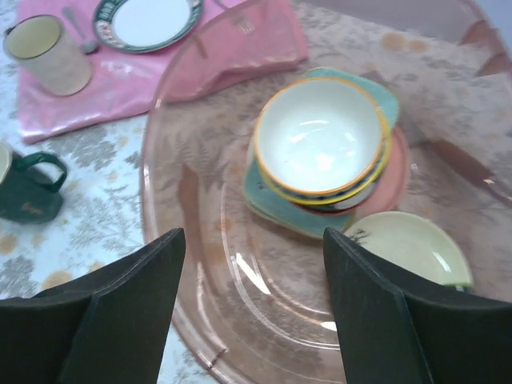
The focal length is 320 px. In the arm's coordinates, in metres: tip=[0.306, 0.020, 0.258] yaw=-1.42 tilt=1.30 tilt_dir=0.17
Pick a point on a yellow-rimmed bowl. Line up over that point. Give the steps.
Yellow-rimmed bowl: at (318, 136)
Where the gripper would land: (273, 296)
Gap right in the image ≈ 0.049 m
Gap up in the image ≈ 0.125 m
Image right, in the arm's axes = (cos(yaw), sin(yaw)) = (cos(-1.42), sin(-1.42)) = (0.150, -0.989)
Image up, in the arm's axes = (-sin(yaw), cos(yaw)) = (0.989, 0.150)
Move = gap right * image right + gap up * image up = 0.049 * (0.150, -0.989) + 0.125 * (0.989, 0.150) = (0.131, -0.030) m
New position = tip + move = (0.306, 0.020) + (0.131, -0.030) = (0.437, -0.010) m
Length of the move = sqrt(0.131^2 + (-0.030)^2) = 0.134 m
Already lined up (within 0.02 m)? 0.134 >= 0.02, so no
